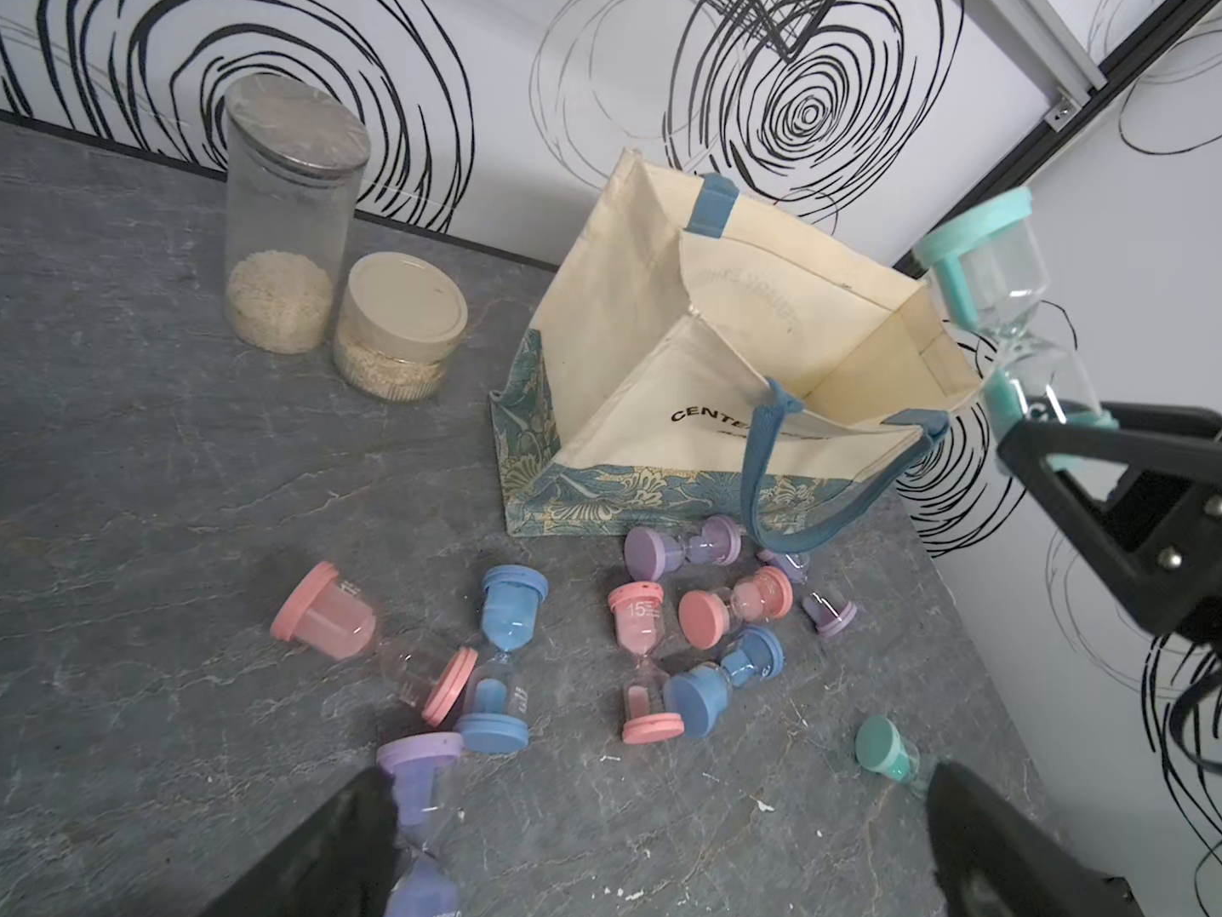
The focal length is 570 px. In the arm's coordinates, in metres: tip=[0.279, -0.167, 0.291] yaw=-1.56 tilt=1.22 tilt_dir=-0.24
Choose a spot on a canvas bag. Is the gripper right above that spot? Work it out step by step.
Canvas bag: pixel (644, 296)
Where the gripper would land: (342, 890)
Error right in the image ≈ 0.049 m
Error up in the image ≈ 0.256 m
Image right, in the arm's axes = (cos(yaw), sin(yaw)) = (cos(-1.56), sin(-1.56)) = (0.011, -1.000)
Image up, in the arm's axes = (-sin(yaw), cos(yaw)) = (1.000, 0.011)
Move = error right × image right + error up × image up = 0.049 × (0.011, -1.000) + 0.256 × (1.000, 0.011) = (0.257, -0.046) m
Target = tip + move = (0.279, -0.167) + (0.257, -0.046) = (0.536, -0.213) m
Distance to move = √(0.257² + (-0.046)²) = 0.261 m
Lined up (within 0.02 m)? 0.261 ≥ 0.02, so no
